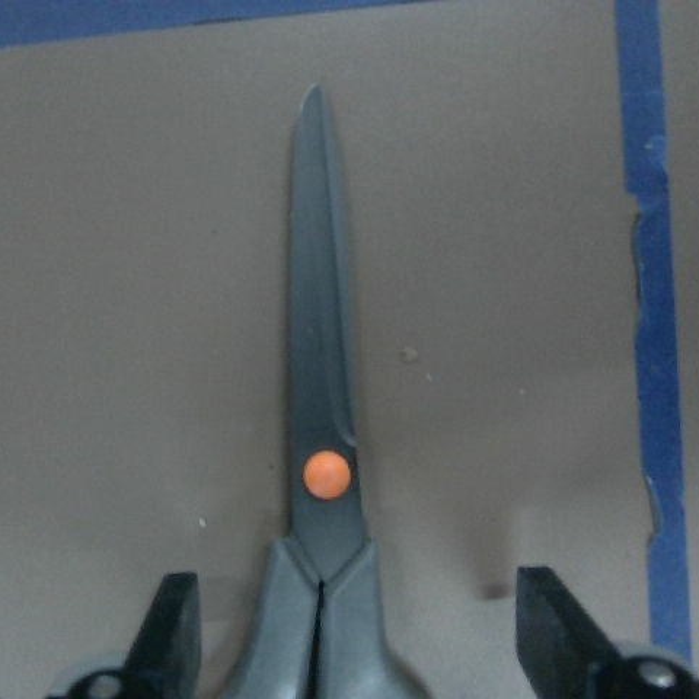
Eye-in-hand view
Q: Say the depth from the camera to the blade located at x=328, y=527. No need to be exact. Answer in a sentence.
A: The blade located at x=328, y=527 sits about 0.15 metres away.
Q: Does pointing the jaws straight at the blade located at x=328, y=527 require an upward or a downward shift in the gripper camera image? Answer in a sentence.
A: It has to go up to point at the blade located at x=328, y=527.
